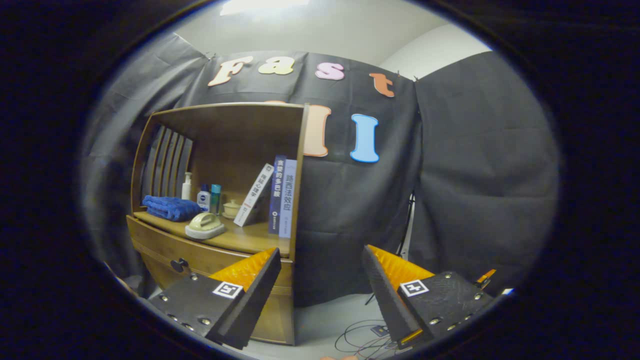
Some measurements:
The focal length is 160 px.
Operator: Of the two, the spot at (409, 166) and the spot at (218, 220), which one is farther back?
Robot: That would be the spot at (409, 166).
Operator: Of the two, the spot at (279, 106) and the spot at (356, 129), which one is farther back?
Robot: That would be the spot at (356, 129).
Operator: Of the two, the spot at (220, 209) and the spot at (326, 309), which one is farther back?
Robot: That would be the spot at (326, 309).
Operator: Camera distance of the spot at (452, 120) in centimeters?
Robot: Approximately 68.3 centimeters.
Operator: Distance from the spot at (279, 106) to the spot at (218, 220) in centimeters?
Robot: It comes to 40.0 centimeters.
